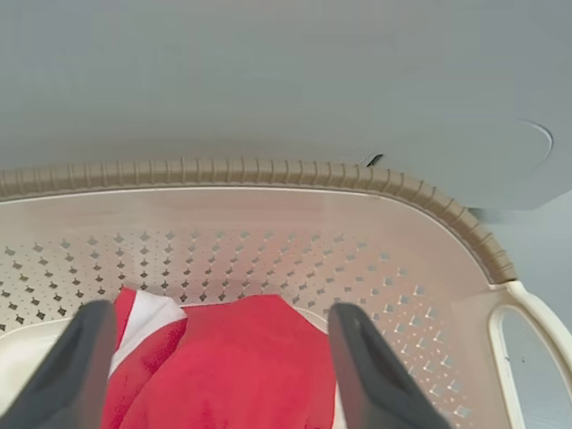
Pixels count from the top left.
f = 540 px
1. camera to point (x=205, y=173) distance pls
~22.3 centimetres
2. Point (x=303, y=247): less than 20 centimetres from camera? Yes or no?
No
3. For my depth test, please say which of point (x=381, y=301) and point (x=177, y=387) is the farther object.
Point (x=381, y=301)
